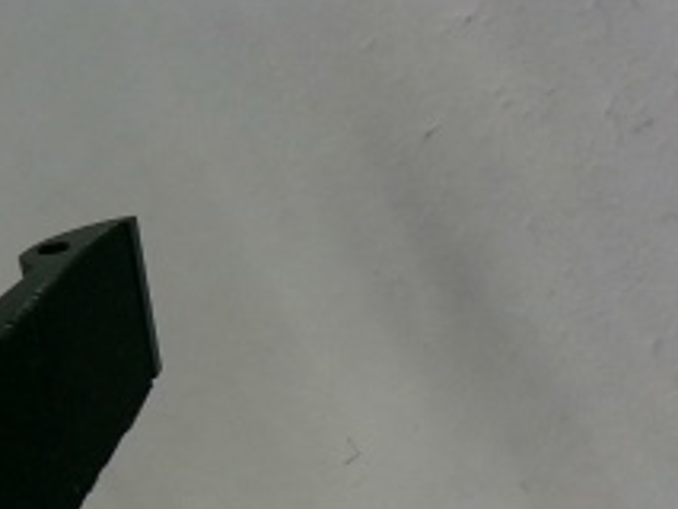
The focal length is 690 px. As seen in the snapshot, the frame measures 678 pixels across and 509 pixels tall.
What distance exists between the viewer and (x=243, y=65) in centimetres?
19.2

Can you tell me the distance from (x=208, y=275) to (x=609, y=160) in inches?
4.67

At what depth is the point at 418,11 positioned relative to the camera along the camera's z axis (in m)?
0.186

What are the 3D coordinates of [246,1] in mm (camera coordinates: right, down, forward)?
(-24, -69, 189)

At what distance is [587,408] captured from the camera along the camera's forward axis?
0.201m

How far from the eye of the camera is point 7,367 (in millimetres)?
71

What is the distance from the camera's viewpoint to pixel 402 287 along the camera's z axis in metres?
0.199

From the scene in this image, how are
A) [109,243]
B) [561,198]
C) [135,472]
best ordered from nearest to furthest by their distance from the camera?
[109,243] < [561,198] < [135,472]

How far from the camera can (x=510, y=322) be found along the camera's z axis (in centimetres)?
19.8

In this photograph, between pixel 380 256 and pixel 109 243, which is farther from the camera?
pixel 380 256

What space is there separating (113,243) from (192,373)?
0.123 meters

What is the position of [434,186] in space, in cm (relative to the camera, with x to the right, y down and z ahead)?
(2.7, -1.9, 19.3)

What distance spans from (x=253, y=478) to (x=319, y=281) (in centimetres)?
6.4

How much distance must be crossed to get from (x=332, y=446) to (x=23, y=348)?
0.147 m

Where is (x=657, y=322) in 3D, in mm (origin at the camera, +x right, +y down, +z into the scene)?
(94, 20, 195)

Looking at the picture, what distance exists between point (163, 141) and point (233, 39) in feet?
0.112

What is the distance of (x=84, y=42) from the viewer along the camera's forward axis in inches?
7.66

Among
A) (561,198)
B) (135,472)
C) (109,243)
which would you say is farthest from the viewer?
(135,472)

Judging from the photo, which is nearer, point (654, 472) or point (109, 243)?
point (109, 243)

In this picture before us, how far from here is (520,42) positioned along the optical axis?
185mm

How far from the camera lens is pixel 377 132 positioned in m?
0.192
